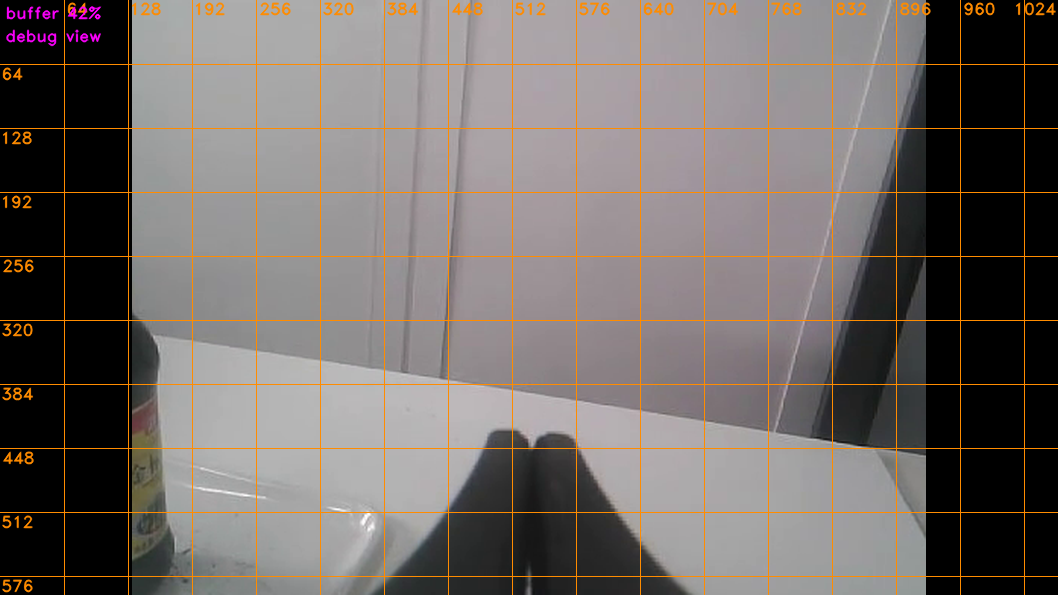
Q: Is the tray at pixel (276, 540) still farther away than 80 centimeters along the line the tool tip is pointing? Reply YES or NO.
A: NO
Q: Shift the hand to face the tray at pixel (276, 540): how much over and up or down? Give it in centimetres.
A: 16.7 left, 26.3 down
